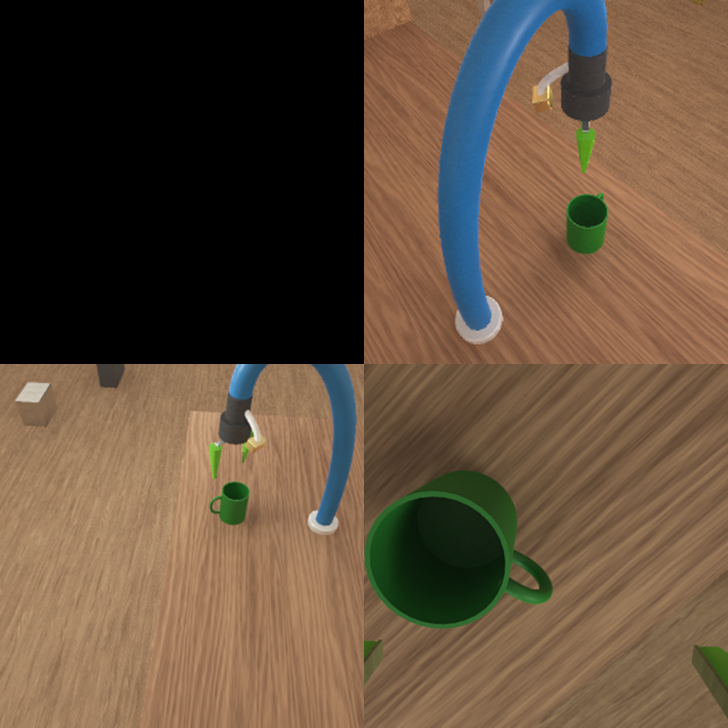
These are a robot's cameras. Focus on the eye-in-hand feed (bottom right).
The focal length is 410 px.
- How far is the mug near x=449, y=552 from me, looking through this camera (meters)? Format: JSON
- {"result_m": 0.348}
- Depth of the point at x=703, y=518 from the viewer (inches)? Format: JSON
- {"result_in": 13.8}
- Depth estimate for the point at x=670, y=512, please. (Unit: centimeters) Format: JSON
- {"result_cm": 34.8}
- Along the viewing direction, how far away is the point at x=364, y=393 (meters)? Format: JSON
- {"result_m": 0.314}
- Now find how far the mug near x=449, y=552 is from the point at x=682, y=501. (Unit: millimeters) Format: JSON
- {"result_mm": 198}
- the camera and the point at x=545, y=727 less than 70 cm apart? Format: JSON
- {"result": false}
